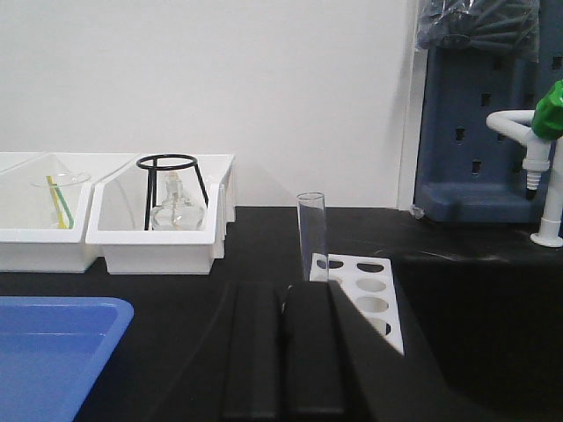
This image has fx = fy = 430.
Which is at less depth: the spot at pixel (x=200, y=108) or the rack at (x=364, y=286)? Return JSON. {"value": "rack at (x=364, y=286)"}
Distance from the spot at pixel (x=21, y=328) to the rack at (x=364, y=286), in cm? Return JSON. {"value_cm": 33.6}
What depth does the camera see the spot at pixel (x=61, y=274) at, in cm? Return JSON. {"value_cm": 55.5}
